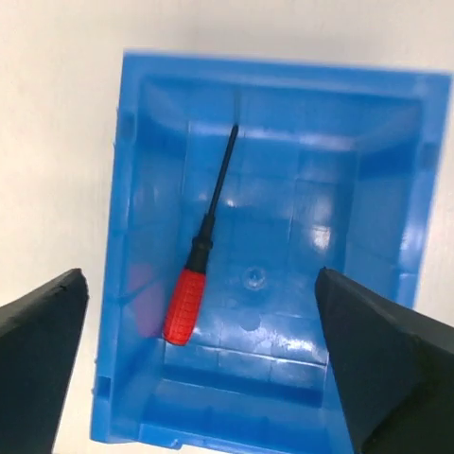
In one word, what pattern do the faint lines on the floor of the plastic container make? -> Grid
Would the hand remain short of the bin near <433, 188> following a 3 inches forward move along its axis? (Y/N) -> N
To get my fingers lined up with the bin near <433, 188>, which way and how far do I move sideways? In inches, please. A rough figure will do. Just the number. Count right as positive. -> +4
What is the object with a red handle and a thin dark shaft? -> It is a screwdriver.
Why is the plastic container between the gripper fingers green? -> It's blue, not green.
